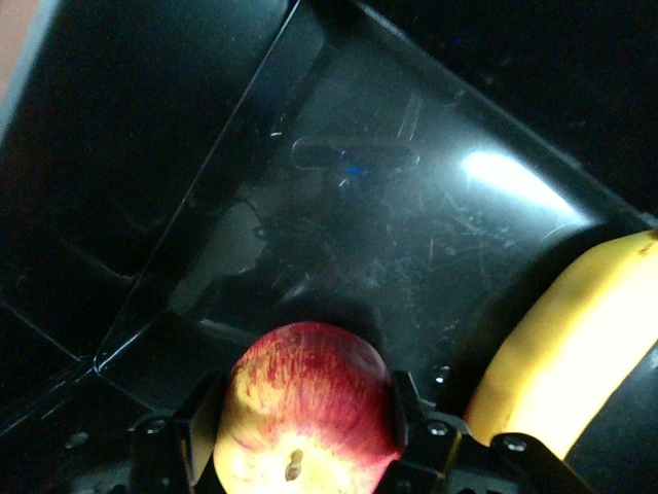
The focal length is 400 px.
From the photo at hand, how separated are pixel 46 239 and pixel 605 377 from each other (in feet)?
0.64

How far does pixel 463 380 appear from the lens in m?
0.19

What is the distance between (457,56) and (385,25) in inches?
1.26

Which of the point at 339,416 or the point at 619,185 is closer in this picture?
the point at 339,416

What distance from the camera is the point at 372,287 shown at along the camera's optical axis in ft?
0.61

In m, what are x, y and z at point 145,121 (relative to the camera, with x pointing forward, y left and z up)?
(0.119, 0.056, 0.039)

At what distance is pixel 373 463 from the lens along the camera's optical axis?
13.0cm

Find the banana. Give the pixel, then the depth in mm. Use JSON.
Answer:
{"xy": [565, 350], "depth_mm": 149}

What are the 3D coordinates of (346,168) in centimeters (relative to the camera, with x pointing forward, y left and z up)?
(17.3, -0.6, 3.6)

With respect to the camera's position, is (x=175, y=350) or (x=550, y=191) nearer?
(x=550, y=191)

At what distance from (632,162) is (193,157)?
0.550 ft

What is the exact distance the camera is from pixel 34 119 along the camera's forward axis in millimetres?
83

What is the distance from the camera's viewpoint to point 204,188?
0.593 ft

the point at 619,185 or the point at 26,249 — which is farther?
the point at 619,185

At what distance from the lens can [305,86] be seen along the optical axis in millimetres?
166

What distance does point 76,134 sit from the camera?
9.7 cm

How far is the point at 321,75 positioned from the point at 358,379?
0.397ft

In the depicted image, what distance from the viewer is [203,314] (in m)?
0.20

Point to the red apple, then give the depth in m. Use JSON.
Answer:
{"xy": [307, 395], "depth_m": 0.130}

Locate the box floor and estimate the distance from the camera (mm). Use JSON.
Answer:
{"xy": [411, 205], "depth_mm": 175}
